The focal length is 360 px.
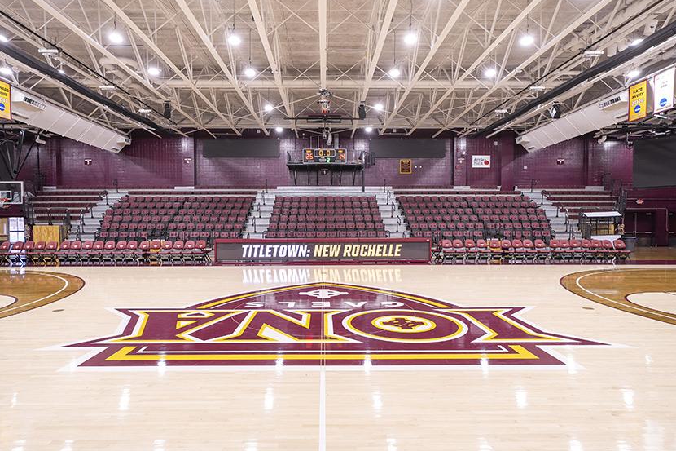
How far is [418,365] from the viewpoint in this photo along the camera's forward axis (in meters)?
4.31

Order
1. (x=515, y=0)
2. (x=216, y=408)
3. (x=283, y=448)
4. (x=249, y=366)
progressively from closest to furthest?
(x=283, y=448), (x=216, y=408), (x=249, y=366), (x=515, y=0)

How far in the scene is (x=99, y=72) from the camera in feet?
35.9

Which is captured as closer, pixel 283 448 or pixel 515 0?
pixel 283 448

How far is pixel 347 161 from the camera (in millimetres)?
20890

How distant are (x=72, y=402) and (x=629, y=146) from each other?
24.5 m

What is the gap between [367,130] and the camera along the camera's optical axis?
67.8ft

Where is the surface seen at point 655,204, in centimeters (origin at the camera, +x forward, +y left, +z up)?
(2024, -1719, 115)

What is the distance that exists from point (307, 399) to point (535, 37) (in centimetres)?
1257

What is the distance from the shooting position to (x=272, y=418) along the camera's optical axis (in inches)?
124

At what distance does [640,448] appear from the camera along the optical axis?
9.35ft

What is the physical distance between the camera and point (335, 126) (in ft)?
67.1

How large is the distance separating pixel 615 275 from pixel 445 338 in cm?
873

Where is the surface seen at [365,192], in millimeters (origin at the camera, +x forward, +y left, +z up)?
(21052, -1554, 1928)

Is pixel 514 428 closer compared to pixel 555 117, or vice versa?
pixel 514 428

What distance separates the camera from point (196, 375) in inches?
157

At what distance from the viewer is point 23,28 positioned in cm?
869

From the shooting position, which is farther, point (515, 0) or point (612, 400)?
point (515, 0)

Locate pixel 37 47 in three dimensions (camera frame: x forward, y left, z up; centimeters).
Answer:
(1125, 954, 562)

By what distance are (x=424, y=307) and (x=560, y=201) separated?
17999mm

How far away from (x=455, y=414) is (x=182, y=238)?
13729 millimetres

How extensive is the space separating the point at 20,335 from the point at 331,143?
18290 mm

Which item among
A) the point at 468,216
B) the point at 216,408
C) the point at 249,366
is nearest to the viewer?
the point at 216,408
